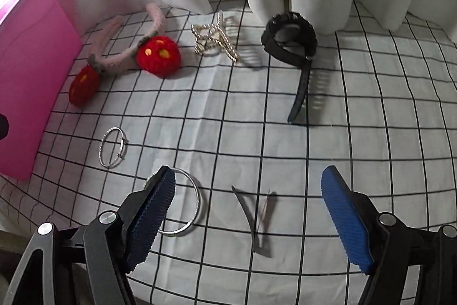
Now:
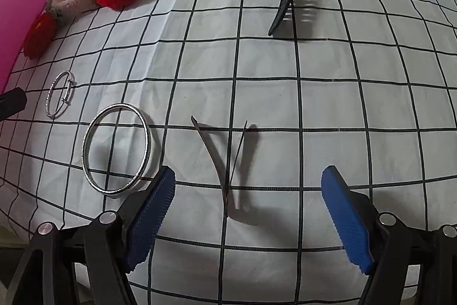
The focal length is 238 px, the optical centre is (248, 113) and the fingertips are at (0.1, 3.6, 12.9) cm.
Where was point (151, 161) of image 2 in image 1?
[200, 213]
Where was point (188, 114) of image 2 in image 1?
[228, 182]
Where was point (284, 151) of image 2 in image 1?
[294, 210]
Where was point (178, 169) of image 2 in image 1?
[221, 219]
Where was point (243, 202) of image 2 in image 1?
[264, 243]
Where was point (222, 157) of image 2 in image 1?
[251, 213]
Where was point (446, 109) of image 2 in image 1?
[420, 178]
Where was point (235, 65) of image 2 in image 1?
[262, 146]
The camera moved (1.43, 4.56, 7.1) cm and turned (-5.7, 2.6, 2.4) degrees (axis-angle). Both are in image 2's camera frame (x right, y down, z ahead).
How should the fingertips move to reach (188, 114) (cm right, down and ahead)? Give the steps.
In image 1: (228, 182)
Lens distortion: small
Without the rotation = (228, 182) rotated by (5.7, -2.6, -2.4) degrees = (220, 158)
Shift in y = 158 - 114 = 44 px
Pixels from centre = 158 - 113 = 45 px
Depth = (focal length * move down - pixels from centre * move ahead) / shift = (238 * 4.56 - 45 * 7.1) / 44 = (1085.28 - 319.5) / 44 = 765.78 / 44 = 17.4 cm
Right of the camera = (x - centre x) * depth / focal length = (188 - 248) * 17.4 / 238 = -4.4 cm
Down from the camera = (y - centre y) * depth / focal length = (114 - 113) * 17.4 / 238 = 0.1 cm
Offset = (right, down, depth) - fingertips = (-4.4, 0.1, 17.4) - (0.1, 3.6, 12.9) = (-4.5, -3.5, 4.5) cm
Is that point where the fingertips would close? no
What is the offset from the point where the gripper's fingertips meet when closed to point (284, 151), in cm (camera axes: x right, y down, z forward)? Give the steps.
In image 1: (294, 210)
Lens distortion: too large to triangulate
Depth ≈ 15.2 cm
Right of the camera = (x - centre x) * depth / focal length = (284 - 248) * 15.2 / 238 = 2.3 cm
Down from the camera = (y - centre y) * depth / focal length = (151 - 113) * 15.2 / 238 = 2.4 cm
Offset = (right, down, depth) - fingertips = (2.3, 2.4, 15.2) - (0.1, 3.6, 12.9) = (2.2, -1.2, 2.3) cm
Is that point where the fingertips would close? no
